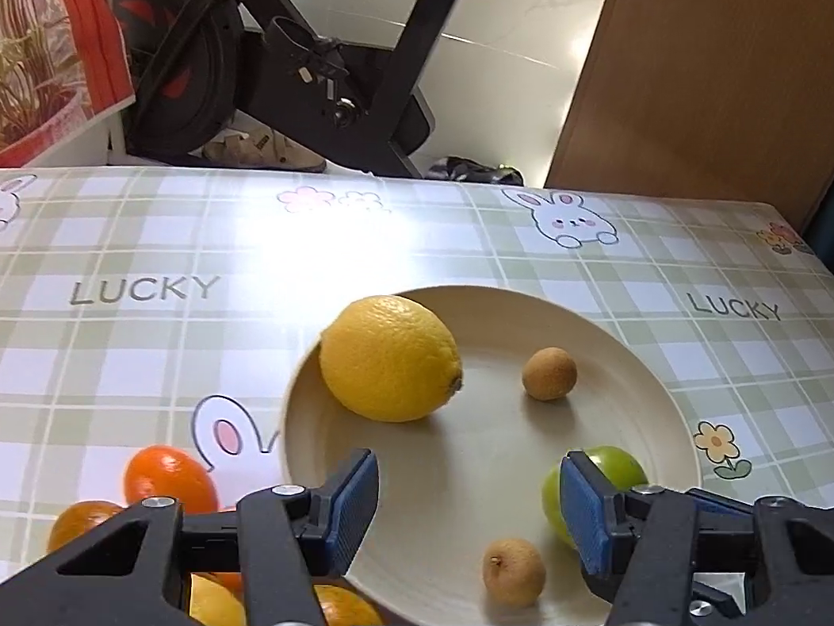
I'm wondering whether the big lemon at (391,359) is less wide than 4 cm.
No.
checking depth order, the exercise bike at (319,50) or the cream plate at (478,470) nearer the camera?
cream plate
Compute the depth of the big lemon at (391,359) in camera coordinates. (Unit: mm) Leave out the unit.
242
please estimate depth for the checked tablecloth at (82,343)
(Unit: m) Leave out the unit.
0.26
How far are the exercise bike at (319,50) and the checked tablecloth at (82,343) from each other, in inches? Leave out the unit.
25
